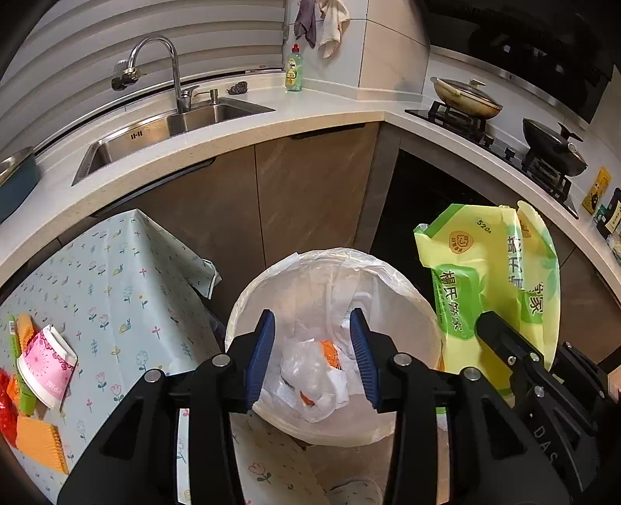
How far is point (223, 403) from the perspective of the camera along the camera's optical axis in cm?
6.0

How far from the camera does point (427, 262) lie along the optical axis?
147mm

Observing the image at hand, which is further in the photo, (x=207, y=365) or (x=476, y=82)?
(x=476, y=82)

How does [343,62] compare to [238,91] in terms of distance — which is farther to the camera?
[238,91]

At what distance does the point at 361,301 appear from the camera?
0.36m

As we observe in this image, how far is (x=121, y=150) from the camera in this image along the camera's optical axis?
23.71 inches

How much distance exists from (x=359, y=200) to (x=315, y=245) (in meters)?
0.27

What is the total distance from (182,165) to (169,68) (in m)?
0.68

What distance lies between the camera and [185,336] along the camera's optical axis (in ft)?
0.77

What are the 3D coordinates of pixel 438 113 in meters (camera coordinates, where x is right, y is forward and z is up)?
(0.527, 0.764, 0.571)

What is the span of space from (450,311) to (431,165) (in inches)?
28.88

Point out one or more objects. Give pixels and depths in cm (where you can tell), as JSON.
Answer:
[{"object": "flowered cloth", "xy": [116, 280], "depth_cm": 24.7}, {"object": "pink paper cup", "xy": [46, 367]}, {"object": "sink", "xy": [167, 131], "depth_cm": 69.5}, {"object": "white trash bin", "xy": [395, 295], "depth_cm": 31.2}]

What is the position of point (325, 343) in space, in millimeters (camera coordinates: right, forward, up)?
(29, 449, -181)

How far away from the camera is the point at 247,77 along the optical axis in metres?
0.84

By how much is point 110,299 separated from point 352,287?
0.35m

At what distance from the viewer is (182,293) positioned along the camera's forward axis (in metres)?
0.38

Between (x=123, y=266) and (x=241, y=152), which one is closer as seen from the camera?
(x=123, y=266)

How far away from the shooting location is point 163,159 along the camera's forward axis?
37.1 cm
